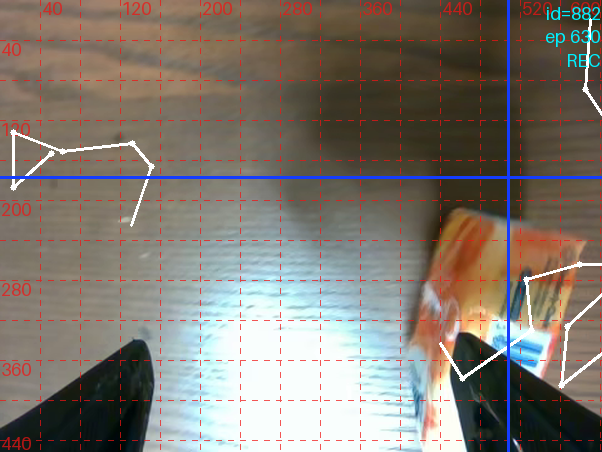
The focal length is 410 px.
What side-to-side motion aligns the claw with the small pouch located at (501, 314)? 2.2 in right
